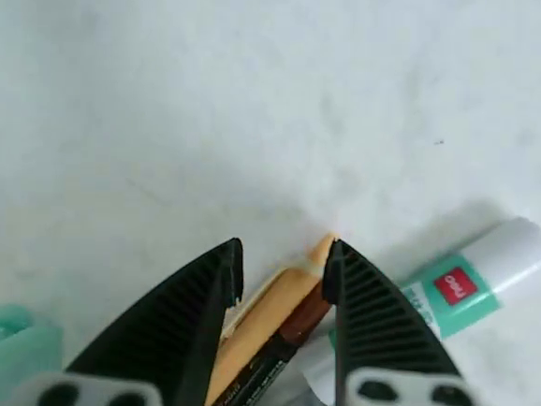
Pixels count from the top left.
### Tell me if the spot at pixel (394, 337) is farther away than the spot at pixel (4, 5). True or false?
false

### Depth of the spot at pixel (212, 37) from the viewer? I need it in cm.
16.5

### Where along the depth axis is the spot at pixel (400, 261), counting from the camera? I need it in cm.
15.8

